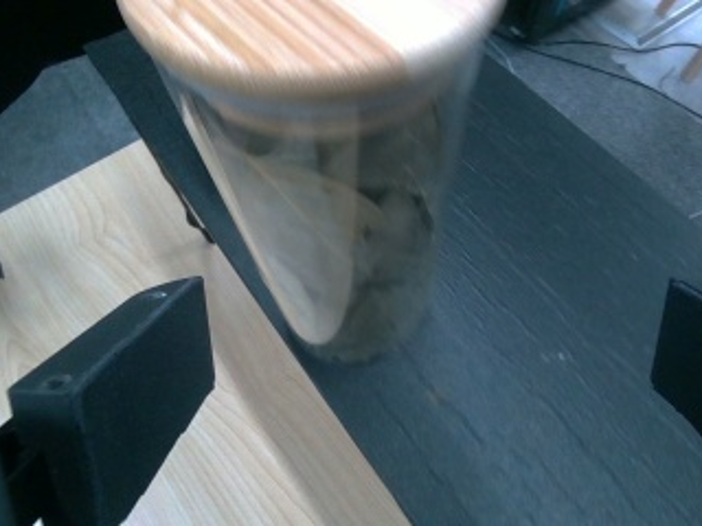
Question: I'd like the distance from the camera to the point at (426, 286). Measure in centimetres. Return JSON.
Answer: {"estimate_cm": 23.0}

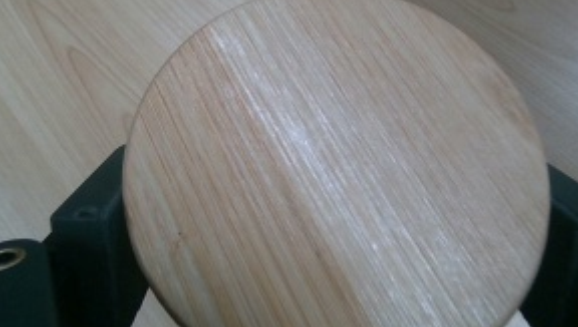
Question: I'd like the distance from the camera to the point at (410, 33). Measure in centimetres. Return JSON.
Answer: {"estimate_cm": 8.0}

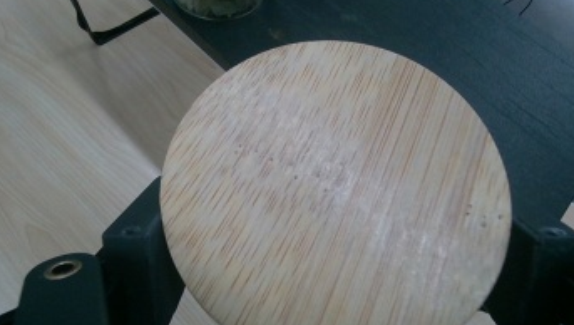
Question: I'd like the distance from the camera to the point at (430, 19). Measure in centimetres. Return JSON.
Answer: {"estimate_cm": 28.4}

